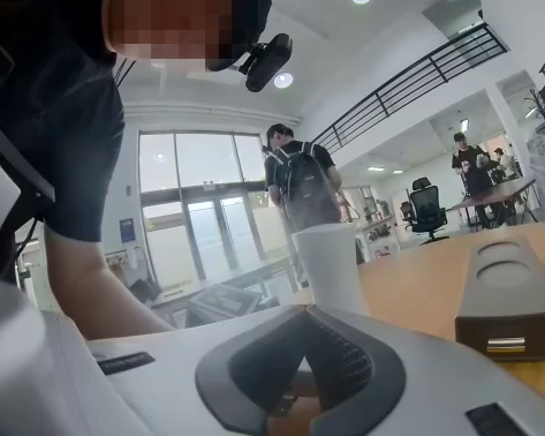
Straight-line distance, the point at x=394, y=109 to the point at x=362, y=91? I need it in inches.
It comes to 42.3 inches.
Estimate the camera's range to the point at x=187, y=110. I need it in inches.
Roughly 159.4 inches.
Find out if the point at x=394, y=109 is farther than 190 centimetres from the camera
yes
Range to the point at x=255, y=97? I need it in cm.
Estimated at 510.9 centimetres.
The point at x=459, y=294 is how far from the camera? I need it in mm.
Roughly 211 millimetres.
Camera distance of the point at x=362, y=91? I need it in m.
I'd say 3.540 metres.
